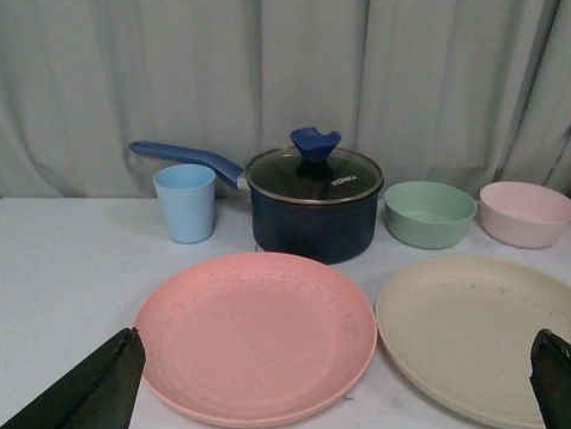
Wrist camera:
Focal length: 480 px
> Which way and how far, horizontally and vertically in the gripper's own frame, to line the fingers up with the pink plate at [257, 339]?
left by 34 millimetres, then down by 258 millimetres
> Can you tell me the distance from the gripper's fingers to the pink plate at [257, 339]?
around 380 millimetres
